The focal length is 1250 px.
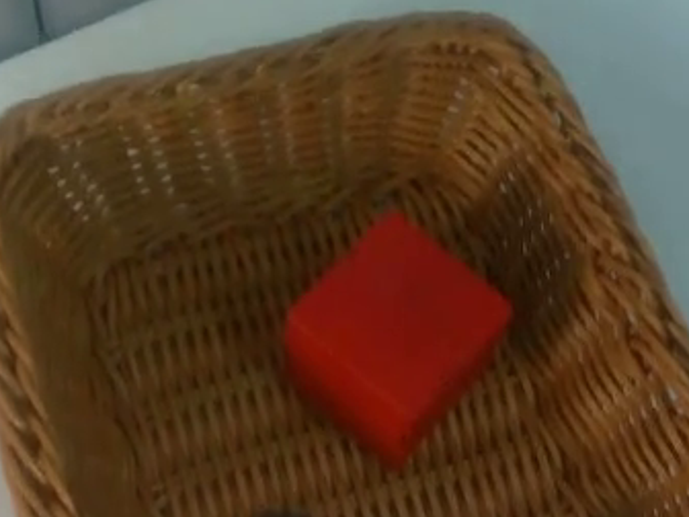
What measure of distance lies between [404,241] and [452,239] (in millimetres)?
60

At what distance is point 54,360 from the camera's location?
368 mm

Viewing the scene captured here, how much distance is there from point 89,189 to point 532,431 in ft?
0.533

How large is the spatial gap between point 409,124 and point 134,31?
0.119 meters

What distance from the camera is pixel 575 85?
0.486 metres

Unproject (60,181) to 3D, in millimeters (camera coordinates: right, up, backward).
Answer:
(-89, 24, -394)

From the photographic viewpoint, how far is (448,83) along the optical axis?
0.419 m

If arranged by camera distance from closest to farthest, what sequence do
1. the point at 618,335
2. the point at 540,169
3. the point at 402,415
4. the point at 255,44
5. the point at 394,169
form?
the point at 402,415 < the point at 618,335 < the point at 540,169 < the point at 394,169 < the point at 255,44

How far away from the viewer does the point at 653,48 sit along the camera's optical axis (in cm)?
49.7

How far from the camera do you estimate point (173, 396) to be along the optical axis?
0.401 meters

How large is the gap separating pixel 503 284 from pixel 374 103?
2.97 inches

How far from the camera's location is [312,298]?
1.207 feet

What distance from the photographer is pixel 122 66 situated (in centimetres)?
46.8

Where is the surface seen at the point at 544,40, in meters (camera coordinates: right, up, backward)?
(0.079, 0.086, -0.494)

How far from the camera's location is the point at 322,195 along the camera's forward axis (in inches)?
17.27

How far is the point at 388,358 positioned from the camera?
361 millimetres

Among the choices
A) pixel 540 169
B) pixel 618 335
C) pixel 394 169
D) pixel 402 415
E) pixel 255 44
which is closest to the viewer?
pixel 402 415

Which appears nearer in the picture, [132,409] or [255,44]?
[132,409]

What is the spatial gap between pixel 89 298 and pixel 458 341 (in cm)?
12.7

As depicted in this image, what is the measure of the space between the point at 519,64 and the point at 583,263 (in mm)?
69

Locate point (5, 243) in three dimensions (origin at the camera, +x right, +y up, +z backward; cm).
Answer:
(-9.7, 0.4, -36.2)

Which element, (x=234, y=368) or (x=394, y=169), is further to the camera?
(x=394, y=169)

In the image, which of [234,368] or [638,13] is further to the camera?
[638,13]
